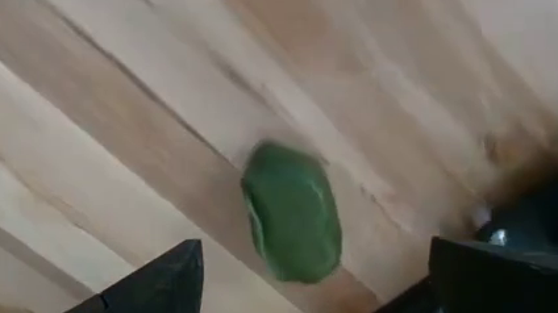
[INFO] the green vegetable at x=292, y=212 span across: 4.3 centimetres.
[INFO] camera depth of the green vegetable at x=292, y=212: 20.5 centimetres.
[INFO] the green vegetable at x=292, y=212 long side: 7.7 centimetres.
